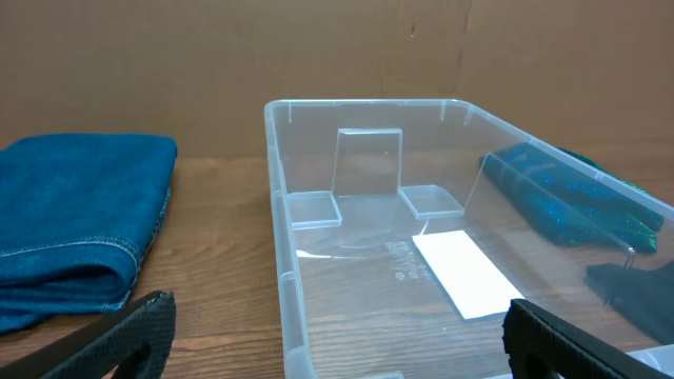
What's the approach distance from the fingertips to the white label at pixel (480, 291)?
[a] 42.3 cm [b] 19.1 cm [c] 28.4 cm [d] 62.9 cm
b
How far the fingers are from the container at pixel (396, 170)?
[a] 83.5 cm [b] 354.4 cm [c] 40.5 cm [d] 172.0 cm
c
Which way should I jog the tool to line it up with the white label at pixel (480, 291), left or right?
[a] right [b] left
a
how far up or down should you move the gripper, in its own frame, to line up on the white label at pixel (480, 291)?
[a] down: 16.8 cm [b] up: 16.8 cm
a
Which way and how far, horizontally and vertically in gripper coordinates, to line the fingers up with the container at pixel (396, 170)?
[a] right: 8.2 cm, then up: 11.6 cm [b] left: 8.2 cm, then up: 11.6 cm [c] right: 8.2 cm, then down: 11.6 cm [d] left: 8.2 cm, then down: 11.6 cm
c
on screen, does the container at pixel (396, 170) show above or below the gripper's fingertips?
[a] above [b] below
a
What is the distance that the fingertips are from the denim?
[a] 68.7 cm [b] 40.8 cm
b
